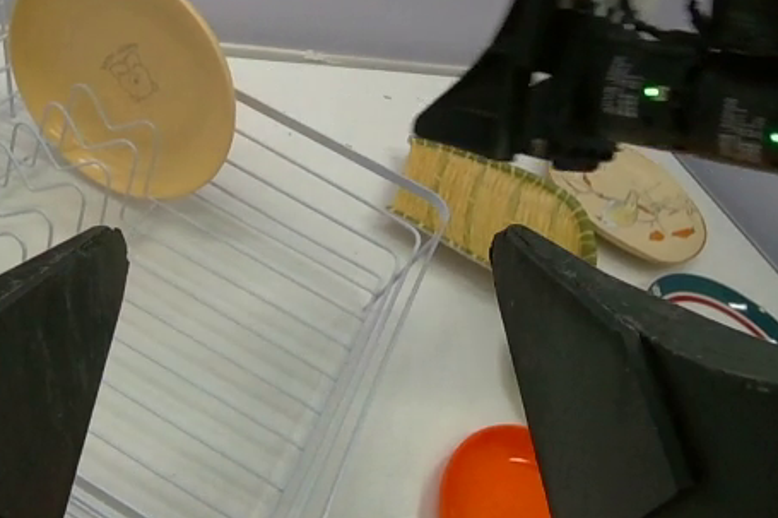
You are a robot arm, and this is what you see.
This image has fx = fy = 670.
**Question:** Looking at the image, how far left or right of the fingertips is the dish rack located at (x=274, y=279)? Reply in plain English.
**Answer:** 4 cm to the left, roughly.

**Question:** What is the distance between the camera and the dish rack located at (x=274, y=279)? Reply in plain English.
**Answer:** The depth is 55 cm.

**Question:** how much left or right till im lined up with the plate located at (x=108, y=41)
Reply in plain English.
**Answer:** Looks like 16 cm to the left.

**Question:** Along the gripper's pointing direction, how far is the fingertip plane from the plate located at (x=108, y=41)? Reply in plain English.
**Answer:** Close to 30 cm.

